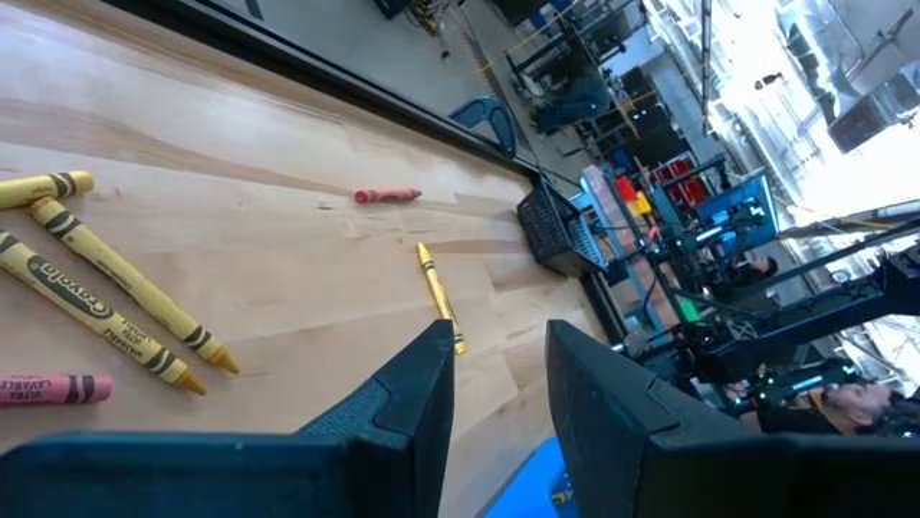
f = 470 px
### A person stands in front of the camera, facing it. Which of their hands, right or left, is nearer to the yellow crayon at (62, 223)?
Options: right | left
right

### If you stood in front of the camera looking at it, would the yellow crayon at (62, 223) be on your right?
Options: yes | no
yes

